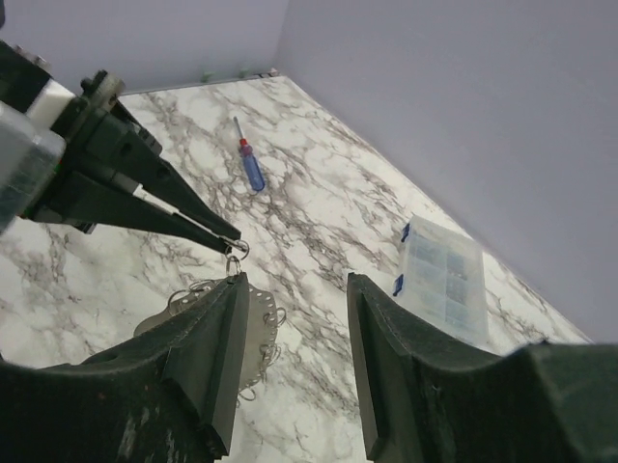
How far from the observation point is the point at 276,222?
1.956ft

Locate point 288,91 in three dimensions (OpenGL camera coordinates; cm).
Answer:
(-5.6, 33.6, -88.5)

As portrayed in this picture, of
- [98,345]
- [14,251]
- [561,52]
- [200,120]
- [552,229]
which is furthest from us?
[200,120]

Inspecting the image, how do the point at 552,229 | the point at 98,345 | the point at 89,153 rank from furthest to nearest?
the point at 552,229, the point at 98,345, the point at 89,153

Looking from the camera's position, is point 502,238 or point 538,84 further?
point 502,238

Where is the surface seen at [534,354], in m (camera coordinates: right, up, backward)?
(0.019, -0.010, -0.032)

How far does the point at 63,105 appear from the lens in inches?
6.67

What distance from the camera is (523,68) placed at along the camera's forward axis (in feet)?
1.914

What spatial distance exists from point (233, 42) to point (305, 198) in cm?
44.1

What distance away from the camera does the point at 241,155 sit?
2.213ft

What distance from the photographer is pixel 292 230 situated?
59.6 centimetres

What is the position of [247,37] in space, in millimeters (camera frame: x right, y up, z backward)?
(-146, 449, -855)

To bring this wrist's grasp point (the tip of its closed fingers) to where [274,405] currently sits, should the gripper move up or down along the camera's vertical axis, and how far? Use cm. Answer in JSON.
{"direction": "down", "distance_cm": 16.9}

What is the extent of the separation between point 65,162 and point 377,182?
0.631 meters

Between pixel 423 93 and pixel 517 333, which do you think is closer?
pixel 517 333

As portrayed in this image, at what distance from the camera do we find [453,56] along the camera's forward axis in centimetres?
65.3

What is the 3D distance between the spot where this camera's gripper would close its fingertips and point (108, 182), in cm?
12.1

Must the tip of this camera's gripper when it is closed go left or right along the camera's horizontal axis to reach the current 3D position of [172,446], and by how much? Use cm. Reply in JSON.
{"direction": "left", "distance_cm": 2.1}

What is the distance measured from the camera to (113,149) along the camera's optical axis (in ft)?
0.582

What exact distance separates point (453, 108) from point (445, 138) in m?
0.057

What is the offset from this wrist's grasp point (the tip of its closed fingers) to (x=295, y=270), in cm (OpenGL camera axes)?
(-1.7, -3.3, -39.6)

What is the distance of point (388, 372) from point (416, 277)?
50.0 centimetres

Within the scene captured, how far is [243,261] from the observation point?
0.528 m

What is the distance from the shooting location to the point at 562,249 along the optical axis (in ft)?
2.090

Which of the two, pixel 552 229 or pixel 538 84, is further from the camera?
pixel 552 229

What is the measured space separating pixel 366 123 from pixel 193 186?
0.425m

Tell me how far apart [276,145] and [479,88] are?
0.373m
